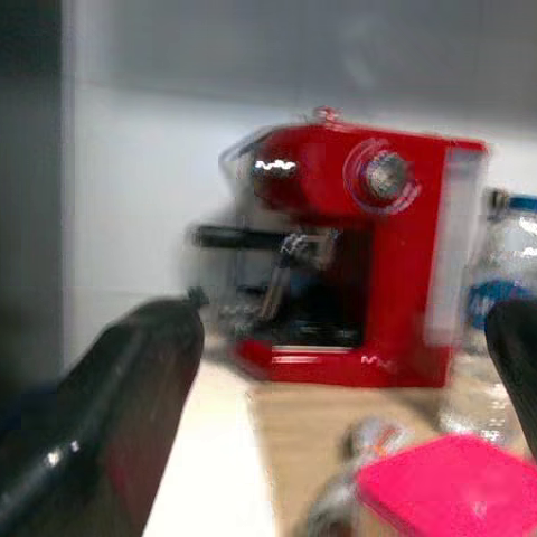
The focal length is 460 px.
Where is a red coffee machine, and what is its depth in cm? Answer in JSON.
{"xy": [356, 307], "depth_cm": 51.9}
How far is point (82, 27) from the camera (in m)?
0.57
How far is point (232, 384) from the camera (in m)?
0.47
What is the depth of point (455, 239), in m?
0.49
